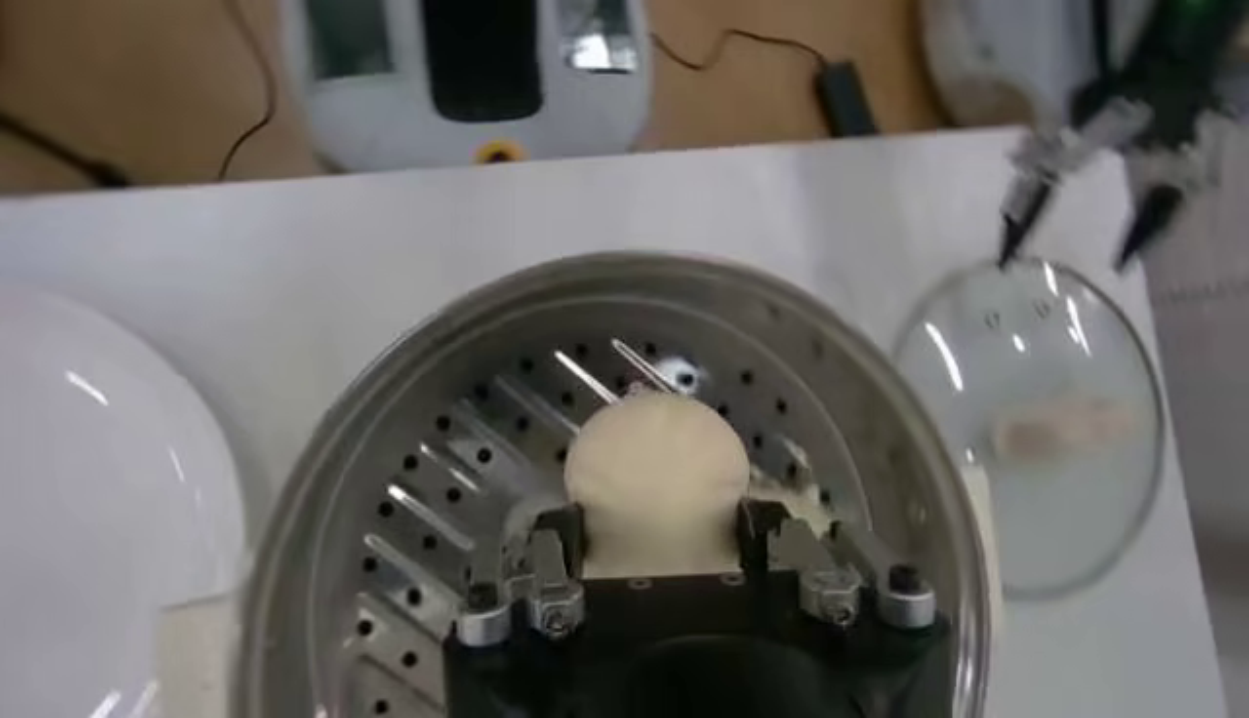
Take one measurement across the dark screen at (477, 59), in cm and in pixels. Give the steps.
Real size ≈ 15.1 cm
Opposite edges: (427, 63), (536, 56)
Size in pixels = √((536 - 427)² + (63 - 56)²) = 109 px
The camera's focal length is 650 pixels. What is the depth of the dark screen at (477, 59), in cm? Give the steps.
Depth = focal length · real size / size in pixels = 650 · 15.1 / 109 = 90.0 cm
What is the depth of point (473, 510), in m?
0.301
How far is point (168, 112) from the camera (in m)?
1.047
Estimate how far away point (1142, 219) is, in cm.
42.2
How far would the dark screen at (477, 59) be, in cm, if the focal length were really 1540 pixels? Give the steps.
Depth = focal length · real size / size in pixels = 1540 · 15.1 / 109 = 213.3 cm
